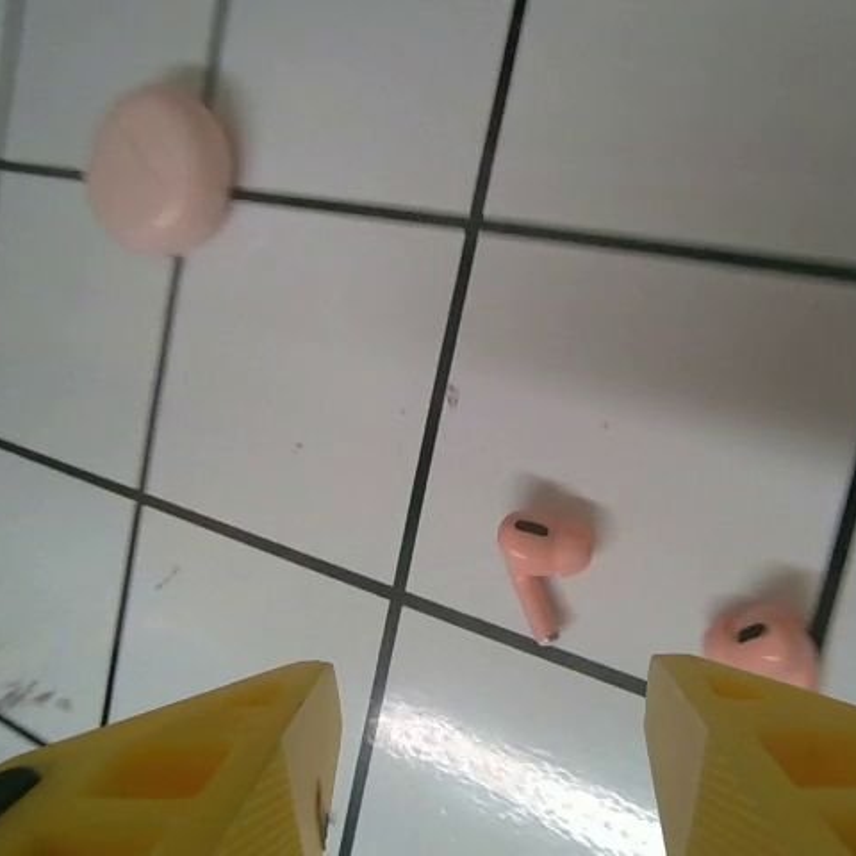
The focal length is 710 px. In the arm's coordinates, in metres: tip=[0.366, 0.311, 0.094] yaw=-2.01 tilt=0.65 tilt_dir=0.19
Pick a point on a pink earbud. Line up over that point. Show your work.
Pink earbud: at (758, 637)
Spot straight below the gripper: (626, 596)
Error right in the picture ~ 0.030 m
Error up in the picture ~ -0.005 m
Picture right, in the arm's axes = (cos(yaw), sin(yaw)) = (cos(-2.01), sin(-2.01)) = (-0.425, -0.905)
Picture up, in the arm's axes = (-sin(yaw), cos(yaw)) = (0.905, -0.425)
Move = error right * picture right + error up * picture up = 0.030 * (-0.425, -0.905) + (-0.005) * (0.905, -0.425) = (-0.017, -0.025) m
New position = tip + move = (0.366, 0.311) + (-0.017, -0.025) = (0.349, 0.286) m
Distance to move = sqrt((-0.017)**2 + (-0.025)**2) = 0.030 m
Lined up to begin with (within 0.02 m)? 0.030 >= 0.02, so no
